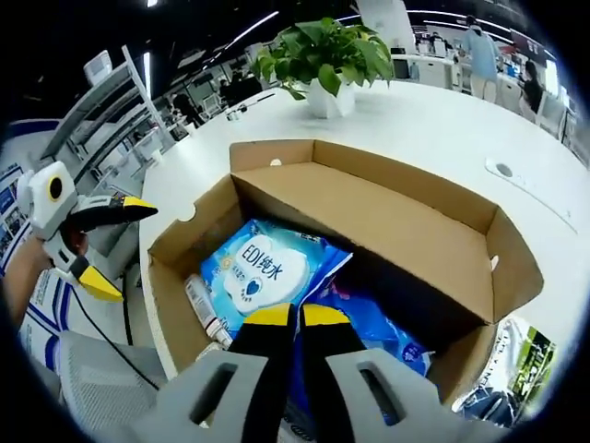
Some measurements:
Compare the depth of the point at <159, 160> and the point at <145, 126>. Which is farther?
a) the point at <159, 160>
b) the point at <145, 126>
Answer:
b) the point at <145, 126>
Camera-wise, the point at <336, 208> or the point at <253, 53>, which is closer?
a) the point at <336, 208>
b) the point at <253, 53>
Answer:
a) the point at <336, 208>
How far away from the viewer does the point at <244, 71> sit?
a) 58.2 inches
b) 101.3 inches
c) 307.4 inches
d) 176.5 inches
Answer:
d) 176.5 inches
closer to camera: the point at <268, 194> or the point at <388, 239>?
a) the point at <268, 194>
b) the point at <388, 239>
Answer:
b) the point at <388, 239>
From the point at <159, 160>, how far is the point at <253, 53>?
a) 221.8 inches
b) 345.9 inches
Answer:
a) 221.8 inches
